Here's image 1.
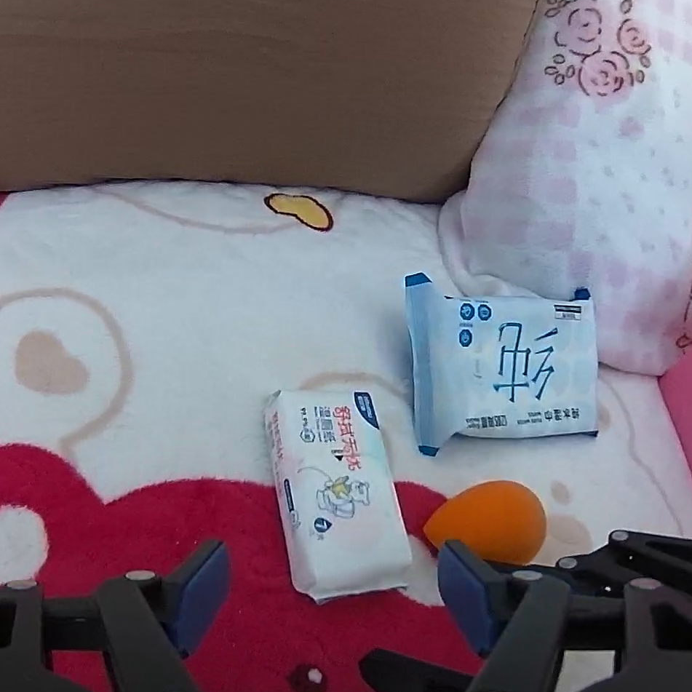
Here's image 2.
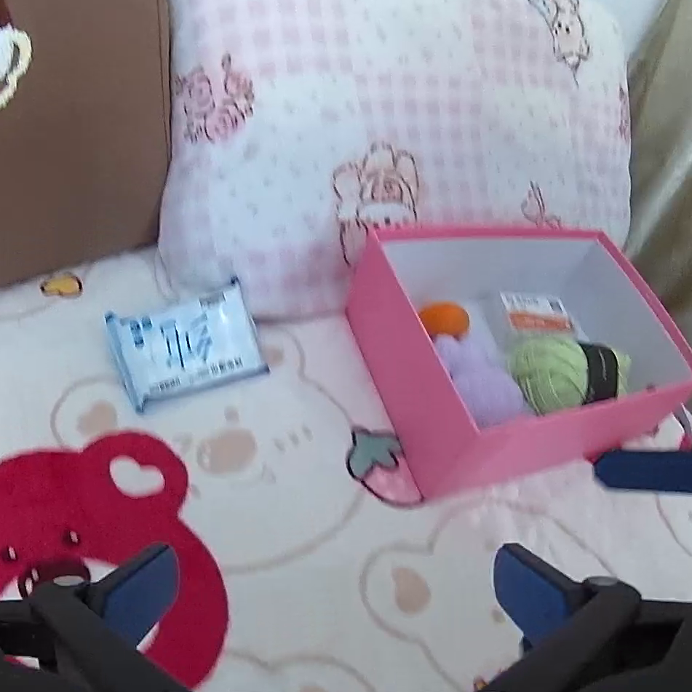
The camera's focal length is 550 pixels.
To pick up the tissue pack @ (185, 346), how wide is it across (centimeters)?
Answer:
about 7.4 centimeters
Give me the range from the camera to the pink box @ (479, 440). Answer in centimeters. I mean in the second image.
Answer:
about 34.3 centimeters
